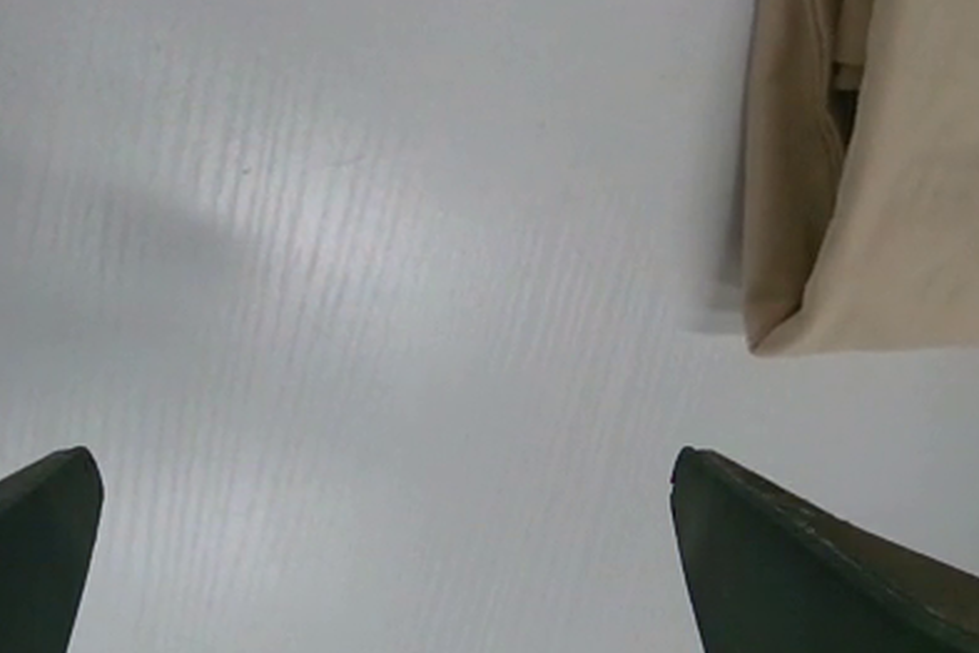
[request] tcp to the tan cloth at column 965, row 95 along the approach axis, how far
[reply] 16.4 centimeters
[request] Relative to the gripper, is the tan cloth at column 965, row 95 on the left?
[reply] no
